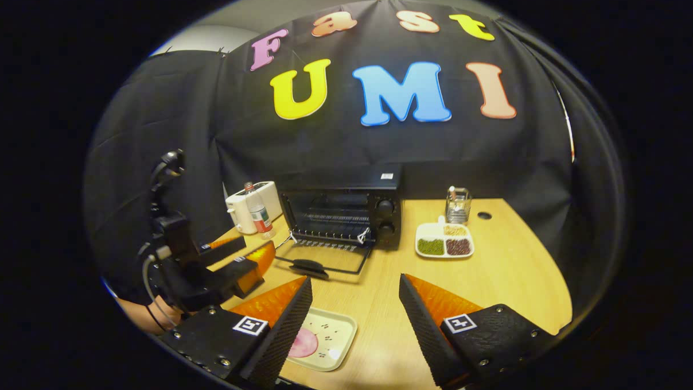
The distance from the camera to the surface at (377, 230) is 44.6 cm.
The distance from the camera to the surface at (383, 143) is 70.3 cm.
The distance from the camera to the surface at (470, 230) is 46.4 cm.
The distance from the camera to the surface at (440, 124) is 60.0 cm.
